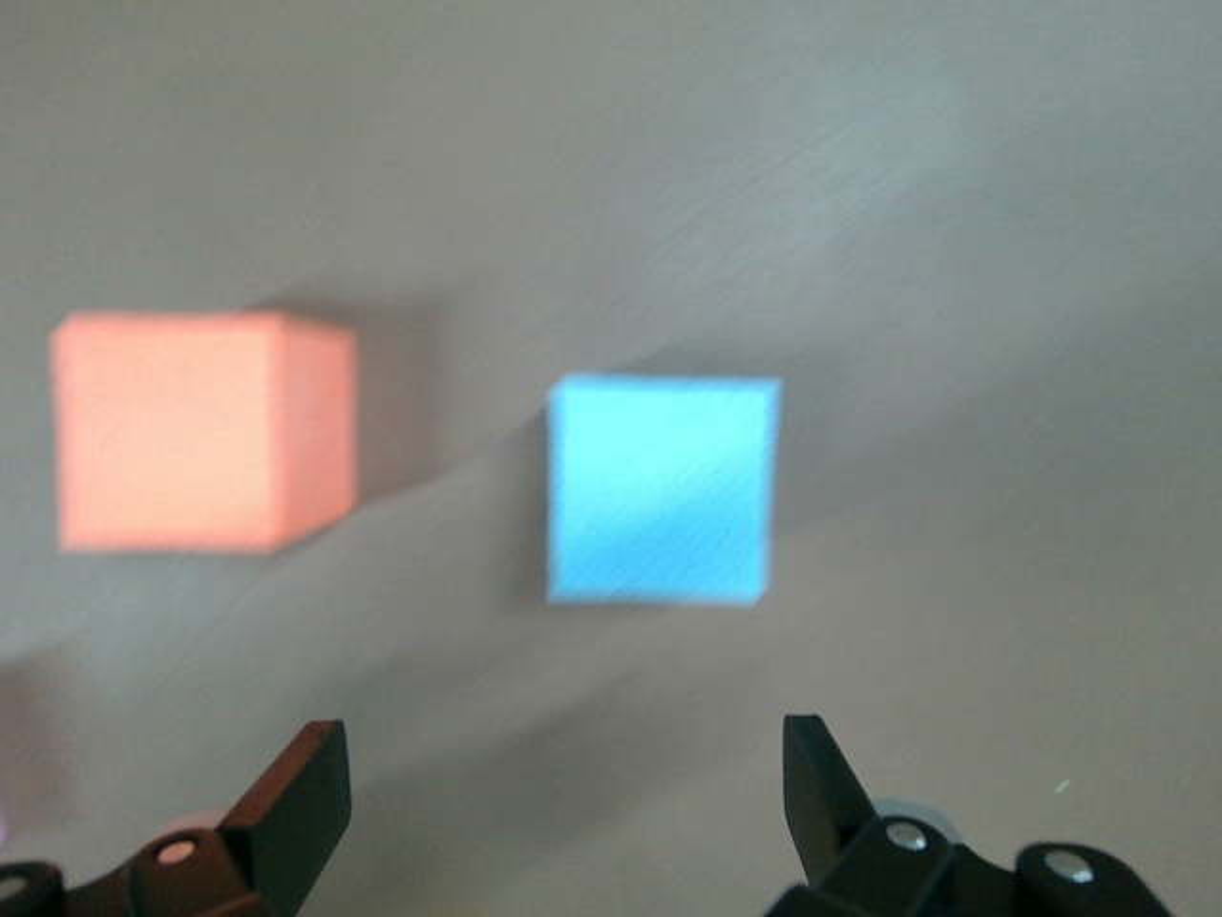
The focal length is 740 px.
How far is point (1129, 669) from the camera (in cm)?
26.8
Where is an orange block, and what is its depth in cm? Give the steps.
Pixel: (205, 430)
Opposite edges: (204, 316), (204, 549)
Apparent size = 549 - 316 = 233 px
True size: about 6.4 cm
Distance from the camera = focal length * true size / apparent size = 740 * 6.4 / 233 = 20.3 cm
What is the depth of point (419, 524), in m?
0.262
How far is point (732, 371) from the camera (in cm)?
25.8
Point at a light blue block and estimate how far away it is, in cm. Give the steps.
Pixel: (663, 463)
Opposite edges: (550, 487), (770, 493)
Apparent size = sqrt((770 - 550)^2 + (493 - 487)^2) = 220 px
True size: about 5.9 cm
Distance from the camera = focal length * true size / apparent size = 740 * 5.9 / 220 = 19.8 cm
